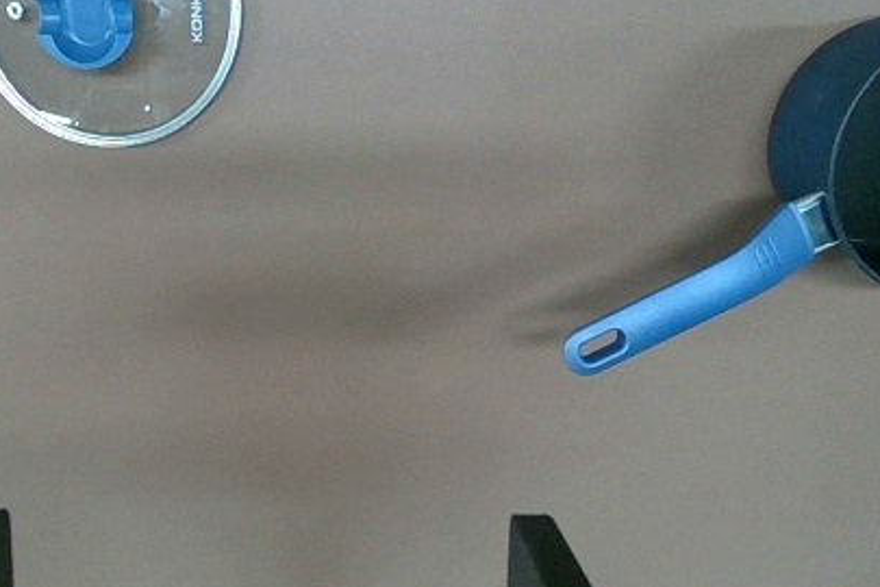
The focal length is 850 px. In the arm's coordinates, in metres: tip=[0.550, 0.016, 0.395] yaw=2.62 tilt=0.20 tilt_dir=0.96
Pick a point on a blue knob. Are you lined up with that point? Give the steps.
Blue knob: at (85, 1)
Where the gripper would land: (311, 130)
Gap right in the picture ≈ -0.127 m
Gap up in the picture ≈ 0.087 m
Picture right, in the arm's axes = (cos(yaw), sin(yaw)) = (cos(2.62), sin(2.62)) = (-0.867, 0.498)
Picture up, in the arm's axes = (-sin(yaw), cos(yaw)) = (-0.498, -0.867)
Move = gap right * picture right + gap up * picture up = -0.127 * (-0.867, 0.498) + 0.087 * (-0.498, -0.867) = (0.067, -0.139) m
Target = tip + move = (0.550, 0.016) + (0.067, -0.139) = (0.617, -0.123) m
Length of the move = sqrt(0.067^2 + (-0.139)^2) = 0.154 m
Lined up (within 0.02 m)? 0.154 >= 0.02, so no
